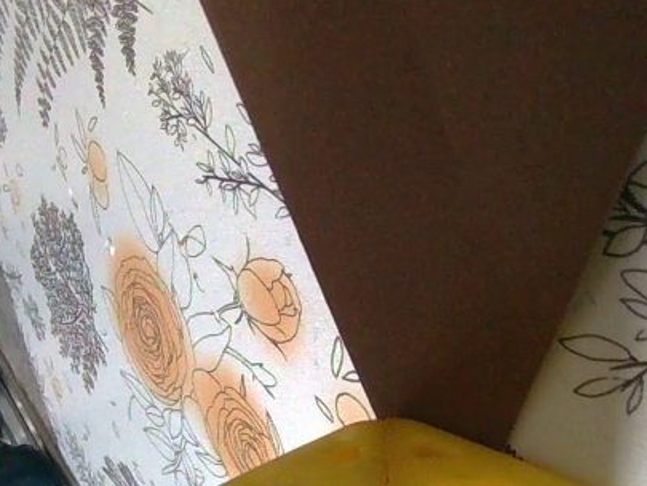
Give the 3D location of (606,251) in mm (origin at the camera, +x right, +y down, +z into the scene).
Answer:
(29, 1, 62)

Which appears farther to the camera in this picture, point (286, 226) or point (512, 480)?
point (286, 226)

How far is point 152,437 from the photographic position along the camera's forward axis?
0.575 ft

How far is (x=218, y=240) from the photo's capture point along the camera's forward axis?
12.3 centimetres

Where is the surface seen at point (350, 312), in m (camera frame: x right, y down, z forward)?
(0.004, 0.010, 0.092)

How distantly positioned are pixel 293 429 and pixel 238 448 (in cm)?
2.5

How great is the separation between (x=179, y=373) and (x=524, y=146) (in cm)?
11.2

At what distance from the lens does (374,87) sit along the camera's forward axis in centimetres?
7.7

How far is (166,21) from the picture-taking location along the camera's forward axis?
0.390 feet

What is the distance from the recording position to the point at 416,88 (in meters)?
0.072

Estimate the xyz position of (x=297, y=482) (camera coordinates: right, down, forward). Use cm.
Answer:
(-0.3, 2.7, 7.4)

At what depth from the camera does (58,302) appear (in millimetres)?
214

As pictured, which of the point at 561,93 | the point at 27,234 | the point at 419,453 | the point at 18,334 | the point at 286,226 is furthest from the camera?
the point at 18,334

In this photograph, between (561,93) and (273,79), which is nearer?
(561,93)

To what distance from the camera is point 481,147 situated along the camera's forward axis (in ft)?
0.219

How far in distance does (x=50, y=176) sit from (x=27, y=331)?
8.9 cm

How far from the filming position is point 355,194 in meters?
0.085

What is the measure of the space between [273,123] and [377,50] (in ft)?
0.086

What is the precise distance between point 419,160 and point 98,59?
10.2 centimetres

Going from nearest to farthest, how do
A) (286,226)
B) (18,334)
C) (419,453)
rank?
(419,453) → (286,226) → (18,334)

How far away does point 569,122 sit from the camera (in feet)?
0.193

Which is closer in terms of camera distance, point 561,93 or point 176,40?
point 561,93
